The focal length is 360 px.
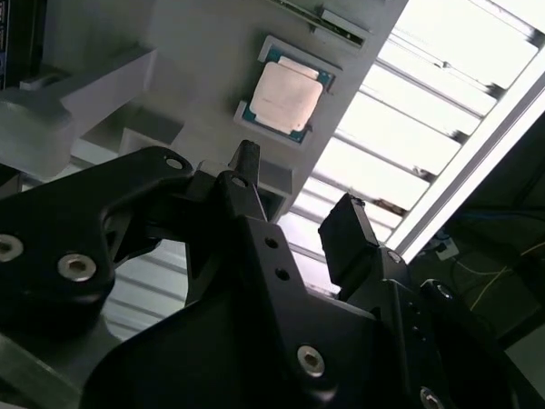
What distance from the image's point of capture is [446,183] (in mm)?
304

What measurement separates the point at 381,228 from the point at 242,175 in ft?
0.806

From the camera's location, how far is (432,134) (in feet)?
0.929

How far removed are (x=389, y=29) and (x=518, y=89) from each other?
11.1 centimetres

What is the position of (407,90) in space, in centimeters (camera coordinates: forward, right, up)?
(26.6, 10.1, 8.5)

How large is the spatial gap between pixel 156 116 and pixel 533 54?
277 millimetres

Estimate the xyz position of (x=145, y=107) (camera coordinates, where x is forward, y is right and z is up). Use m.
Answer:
(0.273, -0.097, 0.074)

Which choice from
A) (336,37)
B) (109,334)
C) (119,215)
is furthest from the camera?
(336,37)

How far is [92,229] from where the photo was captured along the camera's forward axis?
0.235 ft

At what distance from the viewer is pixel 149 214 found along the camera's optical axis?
0.330ft

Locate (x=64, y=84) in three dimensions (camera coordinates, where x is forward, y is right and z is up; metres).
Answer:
(0.165, -0.096, 0.056)

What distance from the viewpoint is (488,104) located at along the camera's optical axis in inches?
10.63

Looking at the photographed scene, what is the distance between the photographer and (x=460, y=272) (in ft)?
4.663

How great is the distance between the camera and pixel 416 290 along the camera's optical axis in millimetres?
111

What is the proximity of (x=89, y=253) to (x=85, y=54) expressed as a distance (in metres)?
0.243

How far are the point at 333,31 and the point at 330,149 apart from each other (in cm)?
9.5

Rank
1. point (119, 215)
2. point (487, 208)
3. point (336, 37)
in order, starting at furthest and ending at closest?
point (487, 208) > point (336, 37) > point (119, 215)

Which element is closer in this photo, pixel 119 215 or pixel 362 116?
pixel 119 215

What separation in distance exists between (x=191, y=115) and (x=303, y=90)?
8.9 centimetres

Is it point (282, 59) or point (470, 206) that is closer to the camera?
point (282, 59)

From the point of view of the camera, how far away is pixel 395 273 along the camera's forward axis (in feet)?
0.369

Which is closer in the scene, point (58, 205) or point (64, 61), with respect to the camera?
point (58, 205)

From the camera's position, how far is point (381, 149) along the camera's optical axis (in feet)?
0.956
